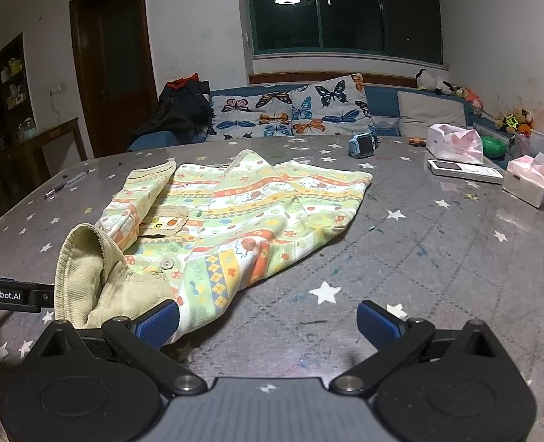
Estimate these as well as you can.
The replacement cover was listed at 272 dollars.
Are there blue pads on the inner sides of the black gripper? Yes, there are.
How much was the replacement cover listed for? 272 dollars
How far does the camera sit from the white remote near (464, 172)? 0.39 metres
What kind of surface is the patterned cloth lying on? It is lying on a grey surface with a white star pattern.
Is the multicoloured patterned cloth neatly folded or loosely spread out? It is loosely spread out and rumpled.
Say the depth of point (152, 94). 2.06 metres
